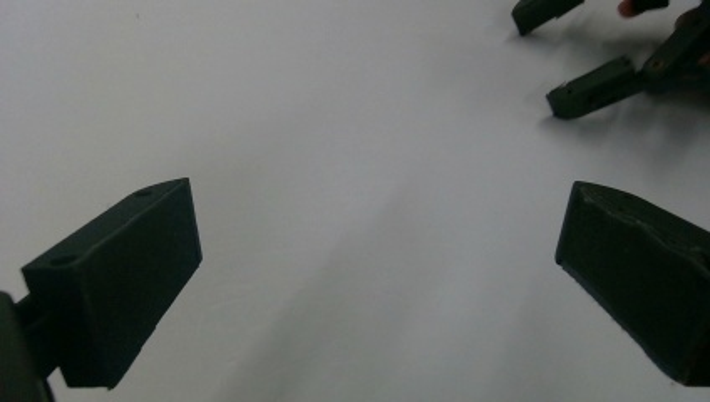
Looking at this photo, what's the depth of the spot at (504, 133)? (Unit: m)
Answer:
0.212 metres
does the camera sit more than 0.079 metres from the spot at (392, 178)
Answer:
Yes
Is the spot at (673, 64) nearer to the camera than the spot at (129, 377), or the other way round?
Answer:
The spot at (129, 377)
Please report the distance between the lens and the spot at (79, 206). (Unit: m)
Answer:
0.173 metres
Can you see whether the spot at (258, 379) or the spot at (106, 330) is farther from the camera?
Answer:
The spot at (258, 379)
